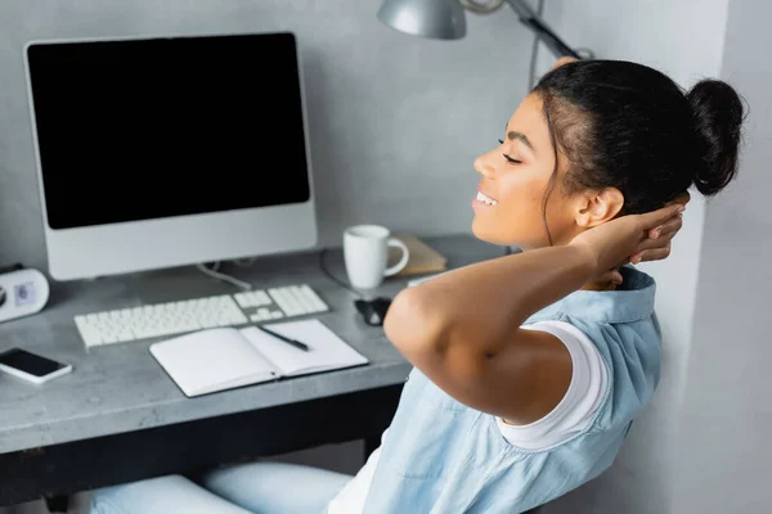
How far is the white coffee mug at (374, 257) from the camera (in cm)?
181.2
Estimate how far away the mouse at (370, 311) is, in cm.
166.9
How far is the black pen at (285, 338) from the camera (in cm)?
156.1
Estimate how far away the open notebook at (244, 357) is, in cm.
150.4
